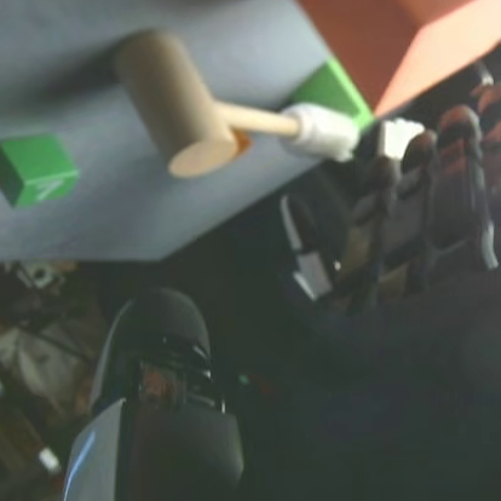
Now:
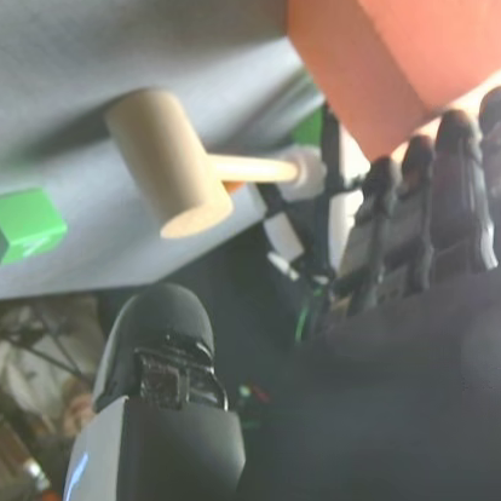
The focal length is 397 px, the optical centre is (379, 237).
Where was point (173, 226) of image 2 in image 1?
[182, 162]
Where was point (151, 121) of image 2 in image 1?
[157, 62]
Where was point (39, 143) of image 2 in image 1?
[50, 83]
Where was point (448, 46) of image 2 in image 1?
out of view
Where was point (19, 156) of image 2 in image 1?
[29, 99]
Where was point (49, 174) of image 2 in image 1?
[59, 121]
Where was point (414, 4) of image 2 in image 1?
out of view
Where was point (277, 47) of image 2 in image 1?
out of view
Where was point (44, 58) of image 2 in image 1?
out of view
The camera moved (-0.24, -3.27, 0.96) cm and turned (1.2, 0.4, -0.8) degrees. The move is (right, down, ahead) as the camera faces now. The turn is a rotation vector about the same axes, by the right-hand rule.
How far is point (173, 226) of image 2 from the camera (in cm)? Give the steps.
Match in image 1: (182, 162)
Lens distortion: small
With the camera's turn undone = (182, 162) rotated by (-1.2, -0.4, 0.8) degrees = (180, 168)
Disparity in y = 168 - 226 = -58 px
Pixels from centre = 168 - 237 = -69 px
Depth = (focal length * move down - pixels from centre * move ahead) / disparity = (397 * (-3.27) - (-69) * 0.96) / (-58) = (-1298.19 - (-66.24)) / (-58) = -1231.95 / (-58) = 21.2 cm
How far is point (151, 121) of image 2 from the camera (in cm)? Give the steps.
Match in image 1: (157, 62)
Lens distortion: small
With the camera's turn undone = (157, 62) rotated by (-1.2, -0.4, 0.8) degrees = (158, 68)
Disparity in y = 68 - 121 = -53 px
Pixels from centre = 68 - 237 = -169 px
Depth = (focal length * move down - pixels from centre * move ahead) / disparity = (397 * (-3.27) - (-169) * 0.96) / (-53) = (-1298.19 - (-162.24)) / (-53) = -1135.95 / (-53) = 21.4 cm
